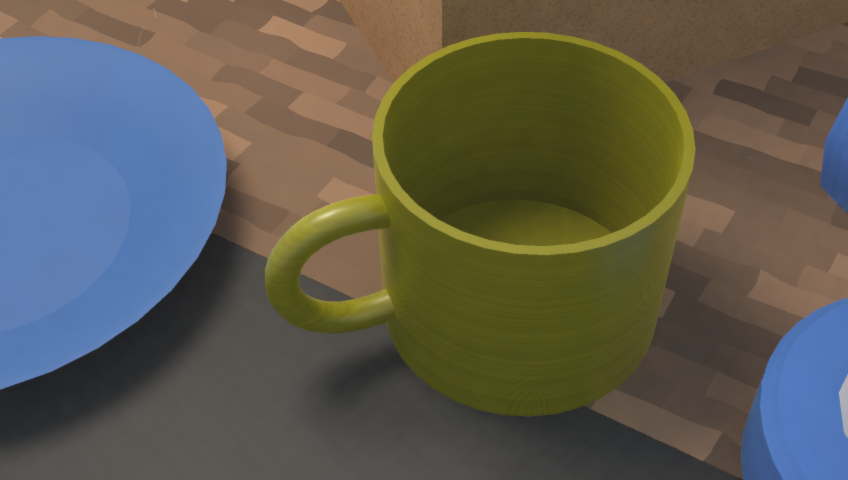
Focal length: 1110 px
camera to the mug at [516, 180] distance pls 0.388 metres
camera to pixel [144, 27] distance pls 0.470 metres
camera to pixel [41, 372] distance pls 0.328 metres
